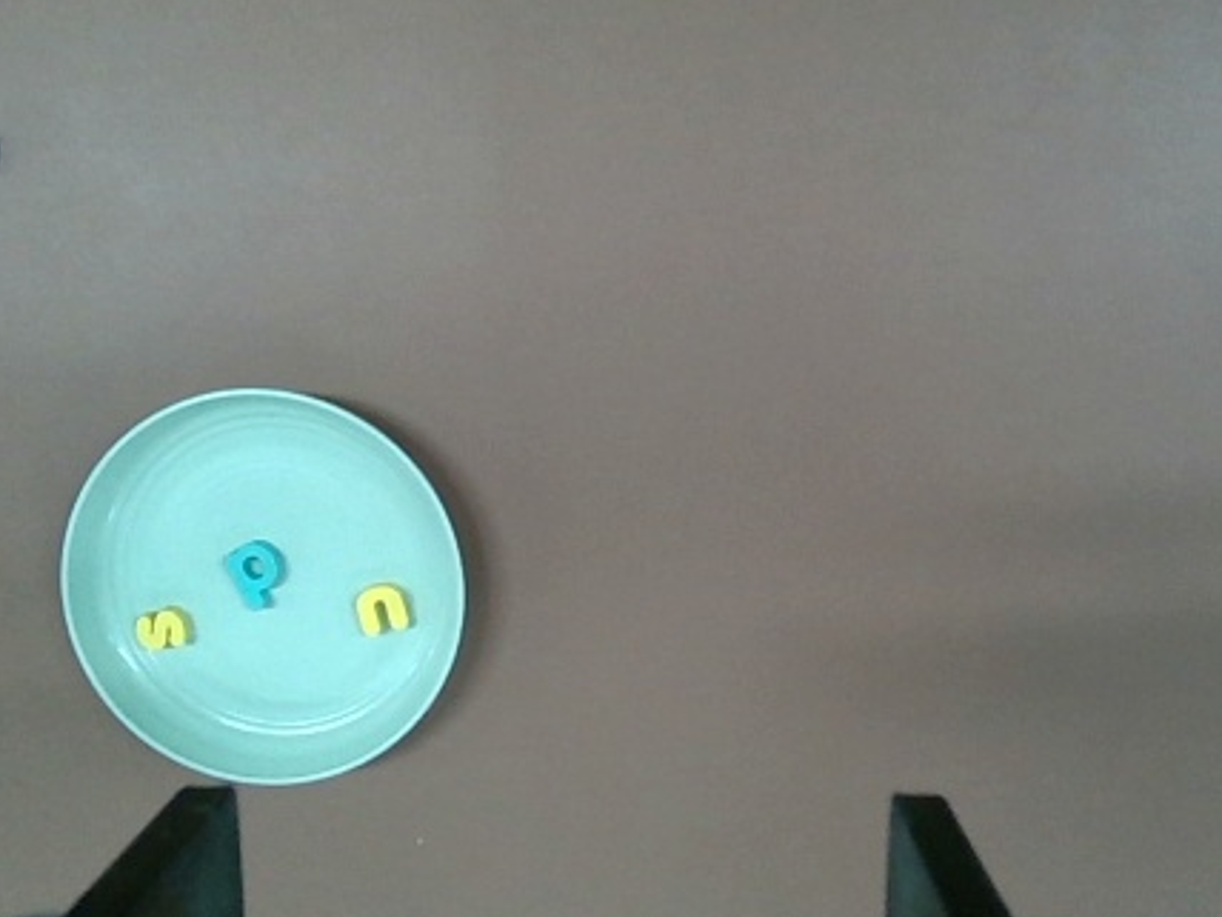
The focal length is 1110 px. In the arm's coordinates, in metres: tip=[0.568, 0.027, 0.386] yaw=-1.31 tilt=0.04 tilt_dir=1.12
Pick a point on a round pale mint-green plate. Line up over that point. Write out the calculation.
Round pale mint-green plate: pixel (281, 695)
Where the gripper would land: (643, 467)
Offset right in the image: about -0.188 m
Offset up in the image: about -0.116 m
Image right, in the arm's axes = (cos(yaw), sin(yaw)) = (cos(-1.31), sin(-1.31)) = (0.258, -0.966)
Image up, in the arm's axes = (-sin(yaw), cos(yaw)) = (0.966, 0.258)
Move = offset right * image right + offset up * image up = -0.188 * (0.258, -0.966) + (-0.116) * (0.966, 0.258) = (-0.161, 0.152) m
Goal = tip + move = (0.568, 0.027) + (-0.161, 0.152) = (0.407, 0.179) m
Distance to move = sqrt((-0.161)^2 + 0.152^2) = 0.221 m
Lined up before the move (within 0.02 m)? 0.221 >= 0.02, so no
